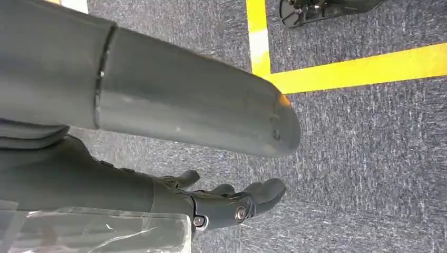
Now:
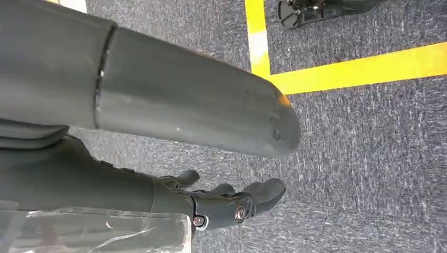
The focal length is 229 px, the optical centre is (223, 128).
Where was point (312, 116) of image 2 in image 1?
[312, 115]
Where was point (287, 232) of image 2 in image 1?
[285, 230]
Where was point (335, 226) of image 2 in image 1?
[334, 225]
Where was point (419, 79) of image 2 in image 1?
[420, 80]
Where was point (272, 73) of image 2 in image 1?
[272, 71]
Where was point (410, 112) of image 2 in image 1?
[410, 112]
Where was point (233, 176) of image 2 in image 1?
[232, 174]
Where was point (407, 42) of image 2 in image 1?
[408, 42]
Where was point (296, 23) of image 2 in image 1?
[297, 22]
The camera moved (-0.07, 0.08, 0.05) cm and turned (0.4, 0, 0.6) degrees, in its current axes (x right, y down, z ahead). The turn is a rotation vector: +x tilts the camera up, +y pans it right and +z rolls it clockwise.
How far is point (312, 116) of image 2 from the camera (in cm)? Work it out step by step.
Same point in image 1: (312, 115)
Lens distortion: small
With the camera's turn undone = (312, 115) rotated by (-0.4, 0, -0.6) degrees = (312, 116)
Shift in x = 312 - 312 = 0 px, too small to triangulate
Depth: about 56.6 cm
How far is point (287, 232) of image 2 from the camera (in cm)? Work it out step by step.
Same point in image 1: (285, 230)
Lens distortion: small
With the camera's turn undone = (285, 230) rotated by (-0.4, 0, -0.6) degrees = (286, 231)
Shift in x = 286 - 287 = -1 px, too small to triangulate
Depth: about 65.4 cm
